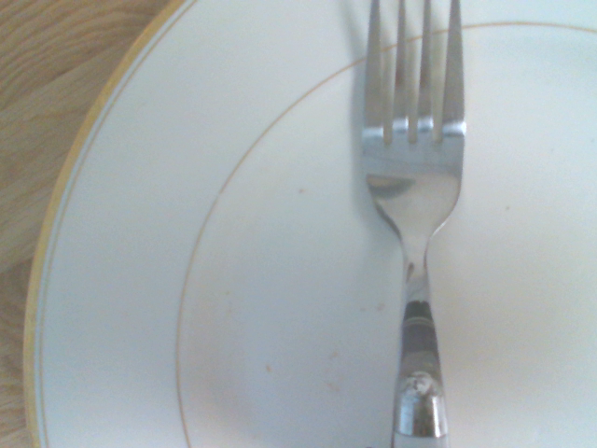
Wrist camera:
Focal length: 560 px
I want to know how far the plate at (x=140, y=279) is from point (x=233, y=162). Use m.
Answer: Roughly 0.042 metres.
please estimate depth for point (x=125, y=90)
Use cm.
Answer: Roughly 15.7 centimetres.
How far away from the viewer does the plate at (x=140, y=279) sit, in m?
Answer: Roughly 0.161 metres.
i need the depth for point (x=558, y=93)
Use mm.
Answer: Roughly 150 millimetres.
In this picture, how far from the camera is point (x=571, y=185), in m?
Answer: Roughly 0.151 metres.
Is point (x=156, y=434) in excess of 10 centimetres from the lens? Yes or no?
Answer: Yes.
